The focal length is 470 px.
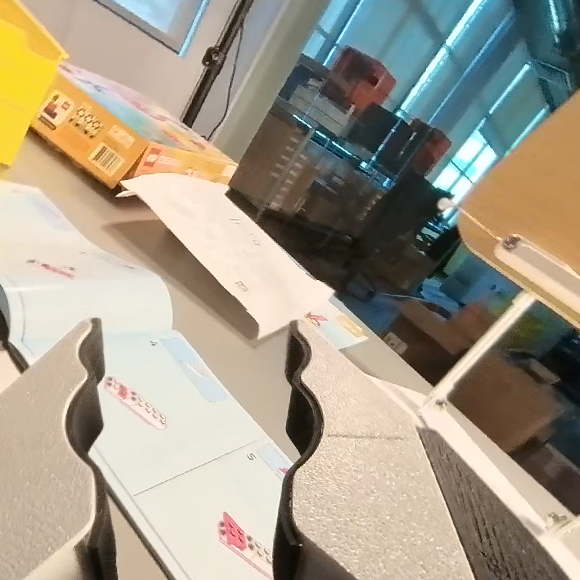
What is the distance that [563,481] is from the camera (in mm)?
3142

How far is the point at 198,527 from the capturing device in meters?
0.194

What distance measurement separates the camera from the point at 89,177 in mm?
501

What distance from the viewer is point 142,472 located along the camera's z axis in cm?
20.1

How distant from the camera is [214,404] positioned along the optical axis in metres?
0.283

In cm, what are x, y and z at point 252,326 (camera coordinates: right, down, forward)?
(-3.6, 3.7, 42.5)

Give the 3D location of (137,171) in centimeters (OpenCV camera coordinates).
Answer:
(-16.1, -11.8, 49.3)

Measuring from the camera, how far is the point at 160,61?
135.20 inches

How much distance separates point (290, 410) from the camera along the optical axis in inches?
4.24

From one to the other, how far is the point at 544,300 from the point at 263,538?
0.950ft

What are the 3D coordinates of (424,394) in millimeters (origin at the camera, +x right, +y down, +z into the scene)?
(142, 122, 553)

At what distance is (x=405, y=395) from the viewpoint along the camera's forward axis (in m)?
0.506

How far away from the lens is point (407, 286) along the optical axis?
186.11 inches
